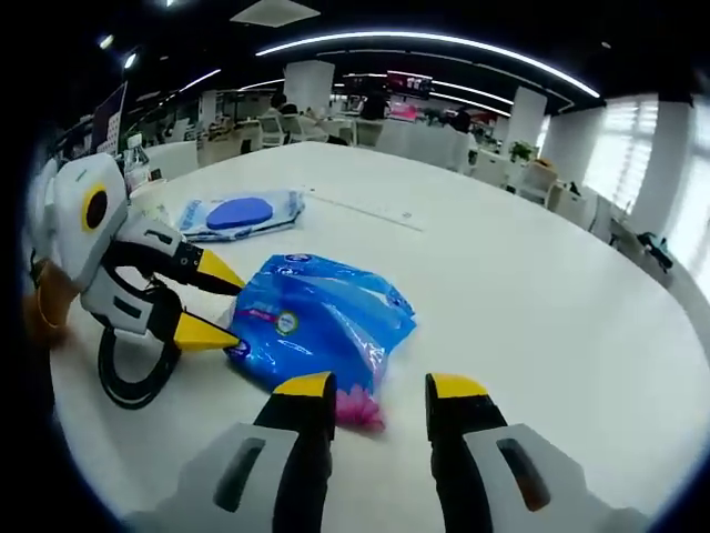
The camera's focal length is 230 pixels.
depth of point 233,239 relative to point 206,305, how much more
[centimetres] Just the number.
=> 8.6
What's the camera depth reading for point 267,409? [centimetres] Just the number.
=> 6.7
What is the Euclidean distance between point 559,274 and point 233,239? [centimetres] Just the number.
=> 54.2
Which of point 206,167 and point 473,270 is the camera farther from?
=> point 206,167
